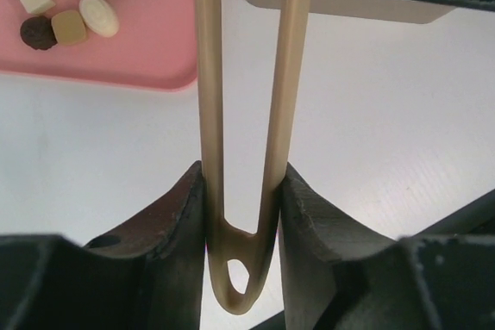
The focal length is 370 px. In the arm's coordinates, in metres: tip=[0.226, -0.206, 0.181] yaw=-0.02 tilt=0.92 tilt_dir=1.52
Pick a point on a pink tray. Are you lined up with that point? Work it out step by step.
Pink tray: pixel (147, 58)
Where the gripper would land, going straight down: (238, 152)
Gap right in the image ≈ -0.079 m
Gap up in the image ≈ 0.082 m
Image right, in the arm's axes = (cos(yaw), sin(yaw)) = (cos(-0.02), sin(-0.02)) = (1.000, -0.020)
Image up, in the arm's axes = (-sin(yaw), cos(yaw)) = (0.020, 1.000)
Move = gap right × image right + gap up × image up = -0.079 × (1.000, -0.020) + 0.082 × (0.020, 1.000) = (-0.077, 0.084) m
New position = tip + move = (0.226, -0.206) + (-0.077, 0.084) = (0.149, -0.122) m
Length of the move = √((-0.077)² + 0.084²) = 0.114 m
Lined up (within 0.02 m)? 0.114 ≥ 0.02, so no
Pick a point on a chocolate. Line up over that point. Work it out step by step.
Chocolate: pixel (38, 33)
Where the gripper would land, going straight down: (238, 152)
Gap right in the image ≈ -0.164 m
Gap up in the image ≈ 0.101 m
Image right, in the arm's axes = (cos(yaw), sin(yaw)) = (cos(-0.02), sin(-0.02)) = (1.000, -0.020)
Image up, in the arm's axes = (-sin(yaw), cos(yaw)) = (0.020, 1.000)
Move = gap right × image right + gap up × image up = -0.164 × (1.000, -0.020) + 0.101 × (0.020, 1.000) = (-0.162, 0.104) m
New position = tip + move = (0.226, -0.206) + (-0.162, 0.104) = (0.064, -0.102) m
Length of the move = √((-0.162)² + 0.104²) = 0.193 m
Lined up before moving (within 0.02 m)? 0.193 ≥ 0.02, so no
